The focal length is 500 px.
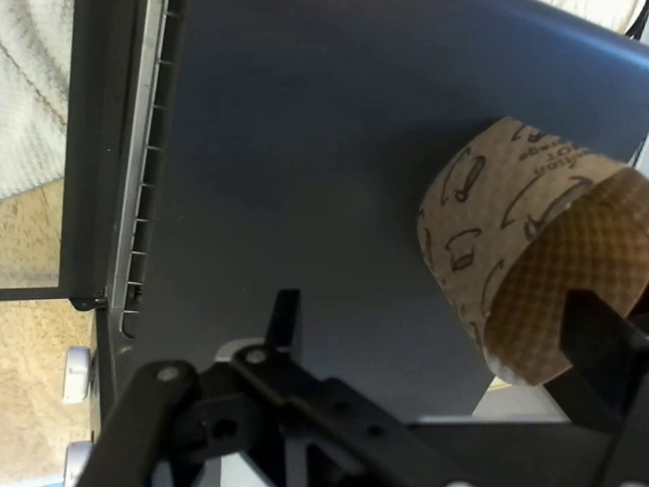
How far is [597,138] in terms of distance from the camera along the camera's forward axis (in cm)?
21.2

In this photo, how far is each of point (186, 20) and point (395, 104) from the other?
0.243 feet

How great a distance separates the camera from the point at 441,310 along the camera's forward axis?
0.245 metres

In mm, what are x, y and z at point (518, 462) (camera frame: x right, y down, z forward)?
(34, 38, 85)

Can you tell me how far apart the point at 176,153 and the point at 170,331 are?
79 mm

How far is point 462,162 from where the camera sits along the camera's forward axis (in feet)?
0.625

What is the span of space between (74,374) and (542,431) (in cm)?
35.2

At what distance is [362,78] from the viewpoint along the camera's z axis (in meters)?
0.168

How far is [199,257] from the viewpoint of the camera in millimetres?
191

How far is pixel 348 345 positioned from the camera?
0.793 feet

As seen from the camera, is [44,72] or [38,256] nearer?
[44,72]

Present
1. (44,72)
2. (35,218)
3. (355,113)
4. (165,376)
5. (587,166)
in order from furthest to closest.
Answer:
(35,218) > (44,72) > (355,113) > (587,166) > (165,376)

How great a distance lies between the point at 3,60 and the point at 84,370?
210 millimetres

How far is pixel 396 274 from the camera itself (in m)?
0.223

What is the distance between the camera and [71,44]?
303mm

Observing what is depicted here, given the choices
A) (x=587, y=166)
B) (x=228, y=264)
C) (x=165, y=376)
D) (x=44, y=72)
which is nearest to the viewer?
(x=165, y=376)

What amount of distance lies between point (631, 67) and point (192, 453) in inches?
8.36

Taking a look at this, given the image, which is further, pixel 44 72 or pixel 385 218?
pixel 44 72

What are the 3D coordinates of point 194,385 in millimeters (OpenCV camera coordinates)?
(-28, 31, 108)

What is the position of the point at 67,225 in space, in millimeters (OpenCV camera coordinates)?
(-181, -13, 358)

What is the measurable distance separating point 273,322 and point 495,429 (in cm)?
6.4

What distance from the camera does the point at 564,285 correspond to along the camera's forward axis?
198 millimetres

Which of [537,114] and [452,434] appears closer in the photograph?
[452,434]
